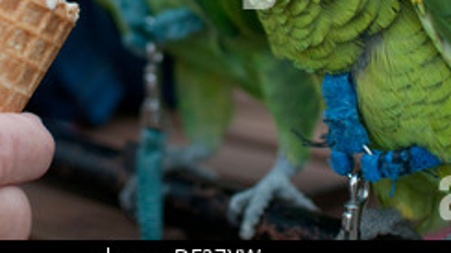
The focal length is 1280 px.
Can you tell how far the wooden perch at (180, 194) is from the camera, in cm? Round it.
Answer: 49 centimeters
